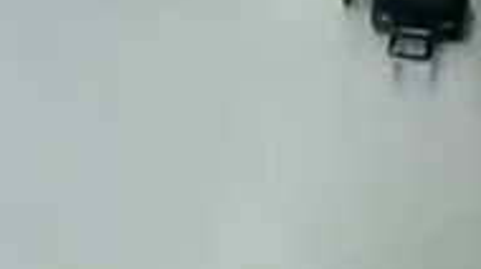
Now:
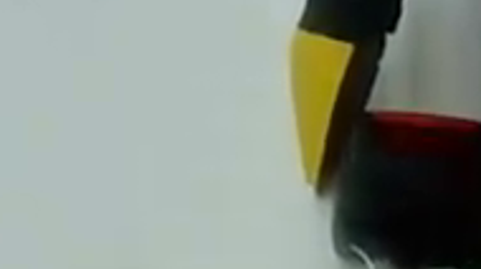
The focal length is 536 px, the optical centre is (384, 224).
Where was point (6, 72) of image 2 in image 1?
[4, 95]
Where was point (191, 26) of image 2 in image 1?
[181, 59]
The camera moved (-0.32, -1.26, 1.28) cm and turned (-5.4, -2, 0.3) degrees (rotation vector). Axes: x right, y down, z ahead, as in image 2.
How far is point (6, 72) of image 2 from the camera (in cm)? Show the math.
Match in image 1: (4, 95)
Lens distortion: too large to triangulate
Estimated depth ≈ 22.8 cm
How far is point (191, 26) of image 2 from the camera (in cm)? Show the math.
Match in image 1: (181, 59)
Lens distortion: too large to triangulate
Estimated depth ≈ 24.1 cm
